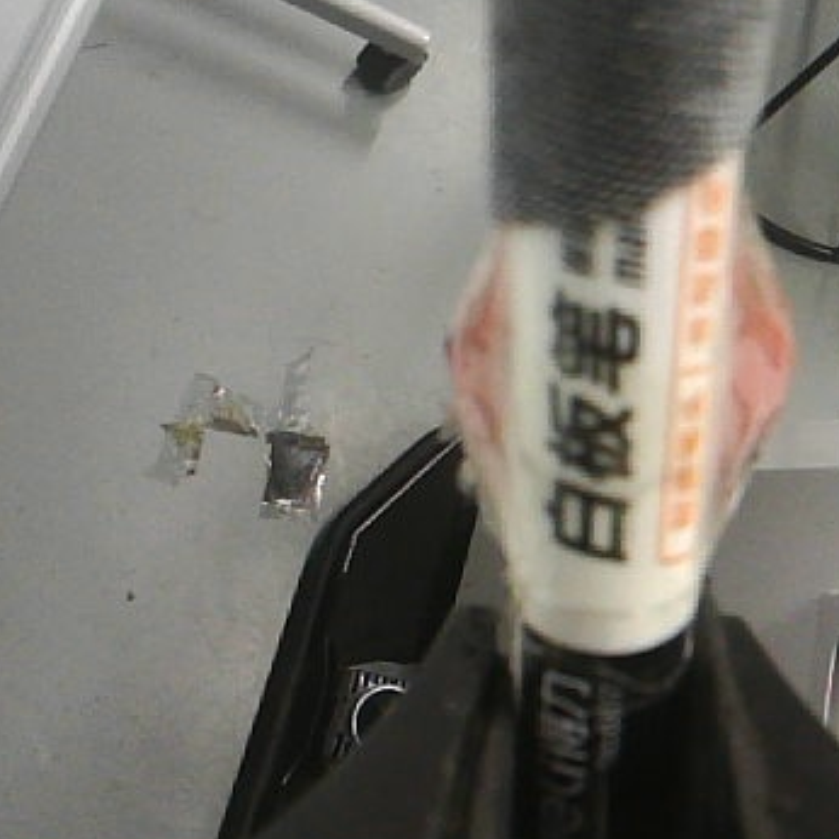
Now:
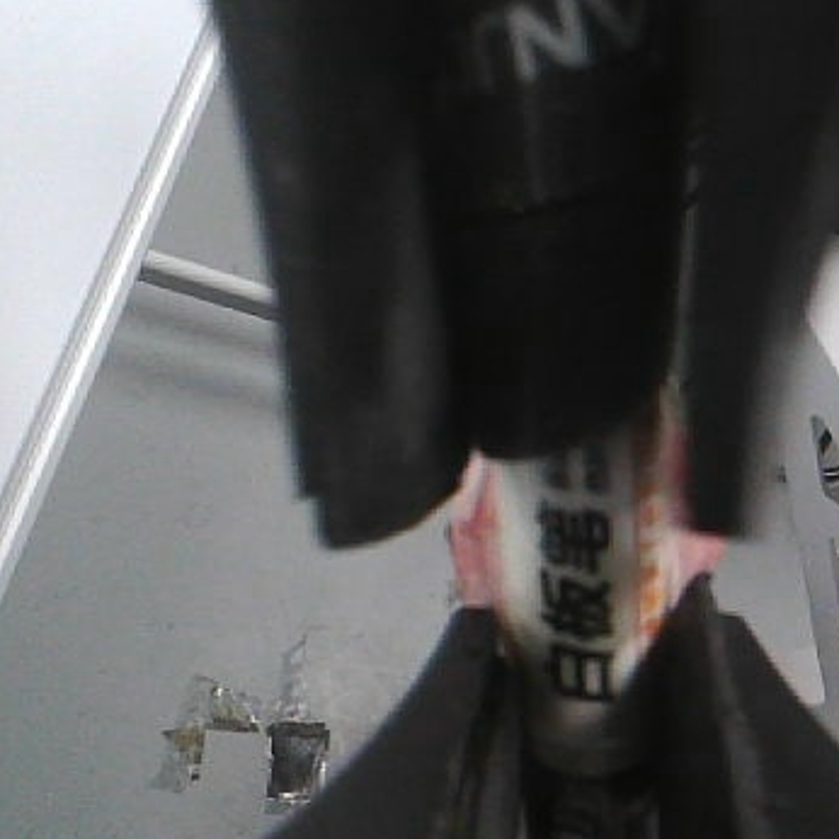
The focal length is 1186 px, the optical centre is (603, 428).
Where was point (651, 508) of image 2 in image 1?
moved
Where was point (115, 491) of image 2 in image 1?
[122, 172]
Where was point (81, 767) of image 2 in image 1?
[76, 447]
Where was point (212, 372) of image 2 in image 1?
[231, 58]
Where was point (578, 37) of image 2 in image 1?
moved
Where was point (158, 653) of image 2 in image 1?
[160, 345]
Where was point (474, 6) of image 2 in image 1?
moved
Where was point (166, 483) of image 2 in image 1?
[176, 171]
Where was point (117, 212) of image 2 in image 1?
out of view
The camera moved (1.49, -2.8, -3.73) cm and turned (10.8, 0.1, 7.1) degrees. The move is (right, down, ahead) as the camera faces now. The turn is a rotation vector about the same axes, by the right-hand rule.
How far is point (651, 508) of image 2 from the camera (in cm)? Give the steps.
Same point in image 1: it moved, so can't triangulate
Depth by eye: about 10.8 cm
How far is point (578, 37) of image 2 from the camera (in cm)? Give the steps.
Same point in image 1: it moved, so can't triangulate
Depth by eye: about 7.8 cm
